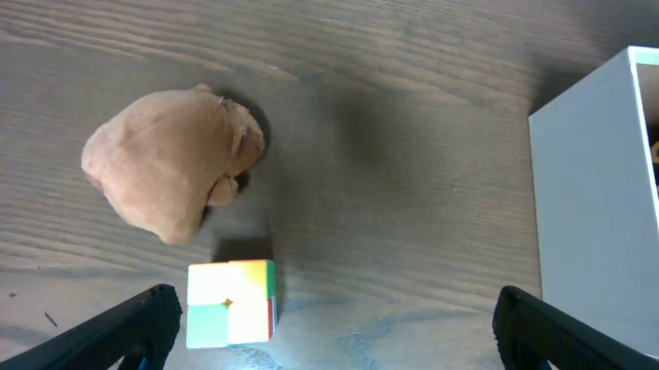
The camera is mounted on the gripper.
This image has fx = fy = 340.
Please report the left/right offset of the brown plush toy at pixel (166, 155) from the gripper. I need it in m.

0.096 meters left

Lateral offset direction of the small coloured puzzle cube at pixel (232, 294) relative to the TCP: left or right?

Left

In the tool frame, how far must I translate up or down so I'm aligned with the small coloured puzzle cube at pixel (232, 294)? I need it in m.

0.079 meters down

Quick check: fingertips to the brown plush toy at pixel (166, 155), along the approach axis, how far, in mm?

110 millimeters

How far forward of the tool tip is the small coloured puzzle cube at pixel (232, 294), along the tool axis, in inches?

3.3 inches

